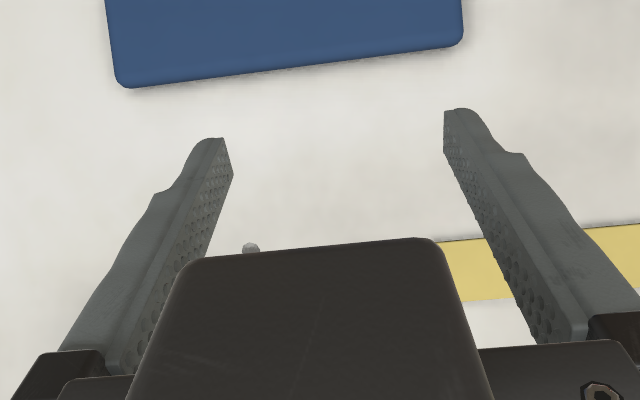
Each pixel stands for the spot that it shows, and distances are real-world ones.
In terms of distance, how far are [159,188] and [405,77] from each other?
7.02 inches

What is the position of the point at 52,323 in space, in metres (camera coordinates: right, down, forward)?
(-0.189, 0.087, 0.313)

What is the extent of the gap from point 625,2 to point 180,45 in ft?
0.891

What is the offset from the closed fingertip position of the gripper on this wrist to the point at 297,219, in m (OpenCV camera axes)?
(-0.020, 0.034, 0.126)

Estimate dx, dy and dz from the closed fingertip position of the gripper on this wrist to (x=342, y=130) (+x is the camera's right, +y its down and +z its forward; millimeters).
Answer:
(9, -24, 119)

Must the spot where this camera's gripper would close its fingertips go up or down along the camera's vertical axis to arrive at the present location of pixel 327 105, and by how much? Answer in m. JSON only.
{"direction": "up", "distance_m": 0.040}

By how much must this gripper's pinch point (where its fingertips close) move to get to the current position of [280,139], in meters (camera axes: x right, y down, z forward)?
(-0.031, -0.018, 0.123)

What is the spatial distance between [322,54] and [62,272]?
232 millimetres

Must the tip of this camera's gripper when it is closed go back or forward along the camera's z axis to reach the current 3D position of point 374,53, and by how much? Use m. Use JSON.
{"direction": "forward", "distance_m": 0.101}

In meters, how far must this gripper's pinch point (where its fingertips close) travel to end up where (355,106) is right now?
0.125

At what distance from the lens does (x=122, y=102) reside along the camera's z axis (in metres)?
0.296

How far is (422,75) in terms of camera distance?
0.280 meters

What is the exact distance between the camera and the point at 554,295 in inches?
3.22

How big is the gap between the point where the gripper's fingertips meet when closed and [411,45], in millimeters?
130

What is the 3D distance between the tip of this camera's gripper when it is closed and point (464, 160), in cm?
5.1

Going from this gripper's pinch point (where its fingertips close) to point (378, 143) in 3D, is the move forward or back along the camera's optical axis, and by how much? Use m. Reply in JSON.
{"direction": "forward", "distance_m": 0.118}

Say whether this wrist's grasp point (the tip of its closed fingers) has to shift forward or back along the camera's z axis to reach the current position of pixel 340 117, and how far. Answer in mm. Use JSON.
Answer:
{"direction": "forward", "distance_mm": 118}

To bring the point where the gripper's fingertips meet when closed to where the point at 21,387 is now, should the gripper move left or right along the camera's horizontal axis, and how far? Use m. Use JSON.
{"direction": "left", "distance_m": 0.057}

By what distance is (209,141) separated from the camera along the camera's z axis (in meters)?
0.162

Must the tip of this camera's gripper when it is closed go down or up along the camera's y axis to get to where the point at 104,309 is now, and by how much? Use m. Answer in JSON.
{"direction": "down", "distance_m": 0.044}
